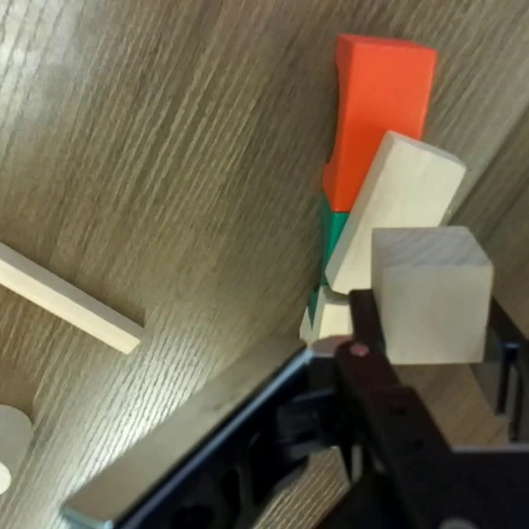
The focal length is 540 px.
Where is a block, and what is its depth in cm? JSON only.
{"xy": [431, 265], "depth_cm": 14.5}
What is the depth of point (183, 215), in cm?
22.4
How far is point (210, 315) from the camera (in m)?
0.25
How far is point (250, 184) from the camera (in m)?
0.22
